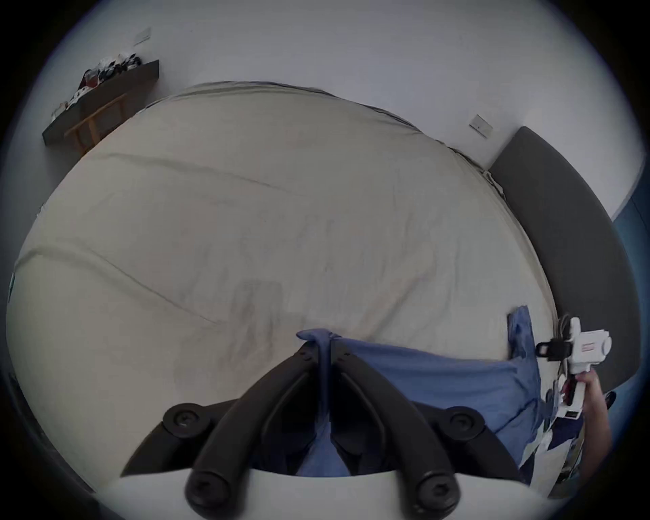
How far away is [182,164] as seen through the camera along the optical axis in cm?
26.6

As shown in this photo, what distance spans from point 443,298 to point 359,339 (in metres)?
0.161

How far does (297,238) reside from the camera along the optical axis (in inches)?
9.67

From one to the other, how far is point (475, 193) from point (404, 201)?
0.508 metres

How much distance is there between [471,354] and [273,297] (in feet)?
1.006

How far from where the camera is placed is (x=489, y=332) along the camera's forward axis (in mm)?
252

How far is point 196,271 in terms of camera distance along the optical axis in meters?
0.188

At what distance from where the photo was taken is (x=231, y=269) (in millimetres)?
201

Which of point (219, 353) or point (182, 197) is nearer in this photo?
point (219, 353)

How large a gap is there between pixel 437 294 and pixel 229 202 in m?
0.338

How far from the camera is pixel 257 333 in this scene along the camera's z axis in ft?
0.575

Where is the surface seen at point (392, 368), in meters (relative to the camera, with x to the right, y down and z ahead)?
(0.076, 0.120, 0.186)

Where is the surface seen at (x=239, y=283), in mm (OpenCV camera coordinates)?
(-94, 25, 196)

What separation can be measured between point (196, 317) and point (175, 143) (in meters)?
0.407

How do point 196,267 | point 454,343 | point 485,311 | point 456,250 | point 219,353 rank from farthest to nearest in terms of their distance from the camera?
point 456,250
point 485,311
point 454,343
point 196,267
point 219,353

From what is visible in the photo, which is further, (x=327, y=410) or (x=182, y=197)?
(x=182, y=197)

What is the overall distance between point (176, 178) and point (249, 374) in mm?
322

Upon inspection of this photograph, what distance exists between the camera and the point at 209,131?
0.340 metres

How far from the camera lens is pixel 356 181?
0.349 meters

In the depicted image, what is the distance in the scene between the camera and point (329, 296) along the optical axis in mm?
216

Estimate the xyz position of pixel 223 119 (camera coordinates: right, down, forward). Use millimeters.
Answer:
(-278, -386, 385)

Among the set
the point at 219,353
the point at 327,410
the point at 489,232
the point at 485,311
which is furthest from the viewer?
the point at 489,232

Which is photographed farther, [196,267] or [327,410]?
[196,267]
